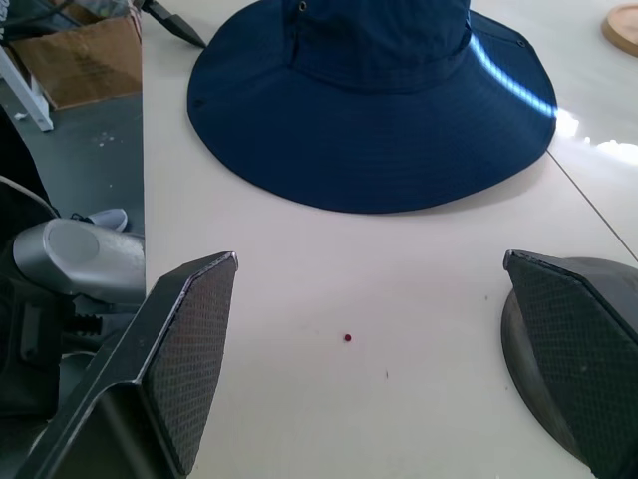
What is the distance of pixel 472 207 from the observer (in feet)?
0.980

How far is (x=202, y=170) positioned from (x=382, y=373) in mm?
215

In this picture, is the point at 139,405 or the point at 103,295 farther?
the point at 103,295

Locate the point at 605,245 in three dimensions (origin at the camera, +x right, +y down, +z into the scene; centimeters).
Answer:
(22.1, 0.6, 29.6)

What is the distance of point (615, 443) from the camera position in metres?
0.063

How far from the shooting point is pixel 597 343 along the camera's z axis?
0.219 ft

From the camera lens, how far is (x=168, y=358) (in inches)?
2.43

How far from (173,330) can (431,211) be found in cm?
25.7

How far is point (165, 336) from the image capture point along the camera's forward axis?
0.062 meters

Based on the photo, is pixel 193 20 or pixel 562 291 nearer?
pixel 562 291

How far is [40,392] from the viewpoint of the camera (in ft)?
1.207

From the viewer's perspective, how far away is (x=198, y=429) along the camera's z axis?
72mm

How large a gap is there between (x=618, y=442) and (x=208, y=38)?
0.489 metres

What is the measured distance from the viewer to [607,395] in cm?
6.4

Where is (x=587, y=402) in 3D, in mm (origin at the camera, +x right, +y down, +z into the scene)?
(48, 29, 69)

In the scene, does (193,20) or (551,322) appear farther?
(193,20)

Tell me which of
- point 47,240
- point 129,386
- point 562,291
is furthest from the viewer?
point 47,240

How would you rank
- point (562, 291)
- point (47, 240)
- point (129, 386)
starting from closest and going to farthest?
1. point (129, 386)
2. point (562, 291)
3. point (47, 240)

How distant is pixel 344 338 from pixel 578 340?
187 mm

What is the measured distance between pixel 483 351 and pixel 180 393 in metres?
0.228

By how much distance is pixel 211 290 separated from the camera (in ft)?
0.272

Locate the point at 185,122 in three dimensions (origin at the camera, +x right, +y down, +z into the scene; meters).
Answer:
(-0.120, -0.108, 0.366)

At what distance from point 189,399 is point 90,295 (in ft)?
1.520
